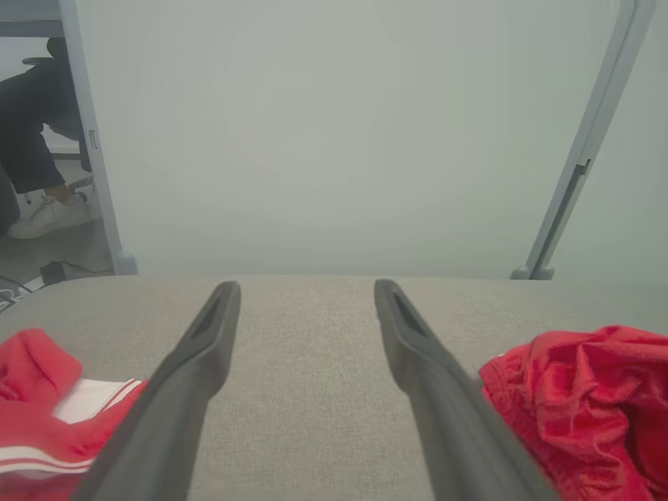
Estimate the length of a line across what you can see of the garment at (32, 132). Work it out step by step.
Real span ≈ 41.5 cm
Opposite edges: (20, 74), (44, 187)
Apparent span = √((44 − 20)² + (187 − 74)²) = 116 px
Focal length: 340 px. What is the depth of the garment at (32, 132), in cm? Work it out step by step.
Depth = focal length × real span ÷ apparent span = 340 × 41.5 ÷ 116 = 121.6 cm
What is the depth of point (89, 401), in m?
0.27
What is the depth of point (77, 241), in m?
1.45
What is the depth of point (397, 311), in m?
0.09
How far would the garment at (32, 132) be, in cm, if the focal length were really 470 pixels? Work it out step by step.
Depth = focal length × real span ÷ apparent span = 470 × 41.5 ÷ 116 = 168.1 cm
